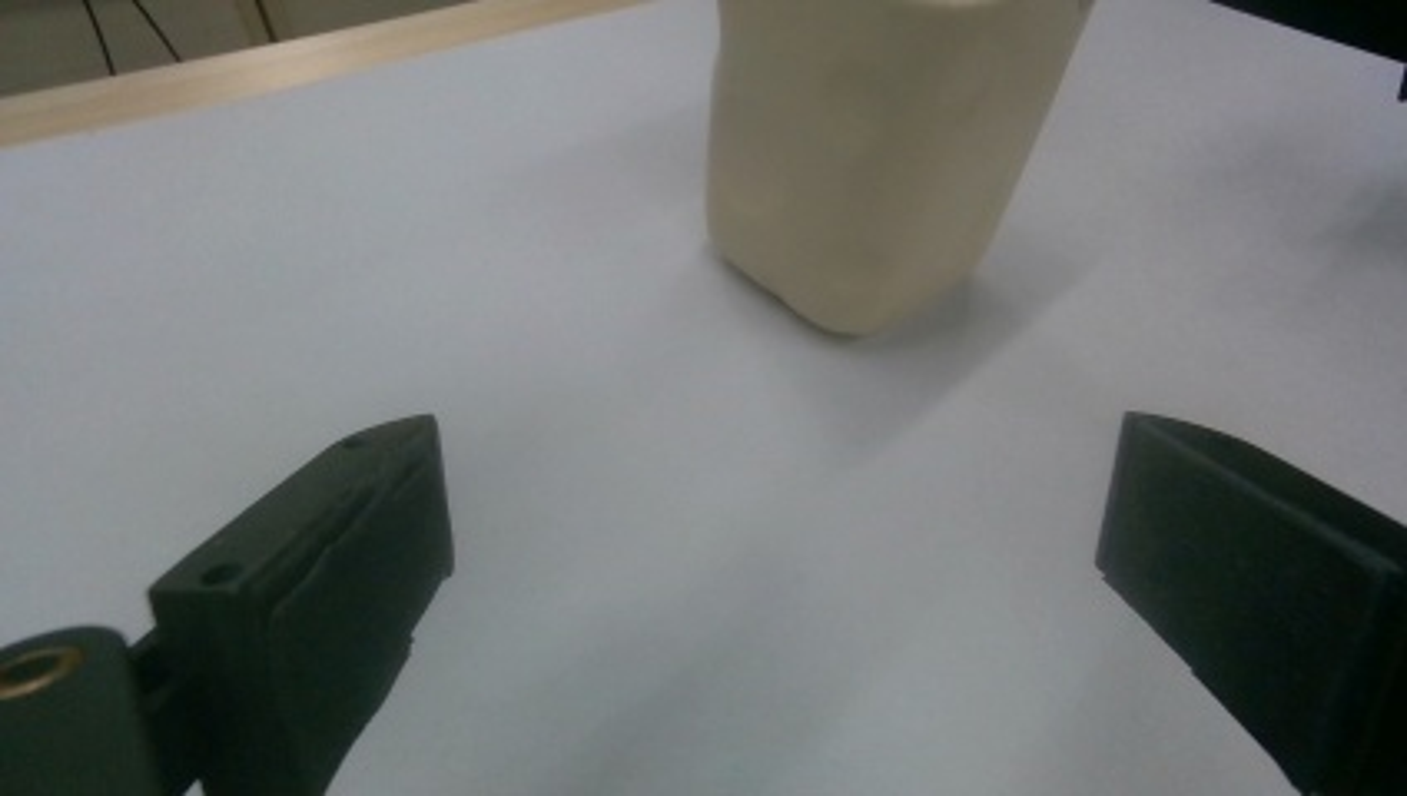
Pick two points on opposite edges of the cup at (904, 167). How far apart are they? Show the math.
True size ~ 9.6 cm
Edges: (708, 167), (1023, 167)
Size in pixels = 1023 - 708 = 315 px
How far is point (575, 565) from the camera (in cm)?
17.7
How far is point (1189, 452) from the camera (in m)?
0.079
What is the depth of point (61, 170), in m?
0.267
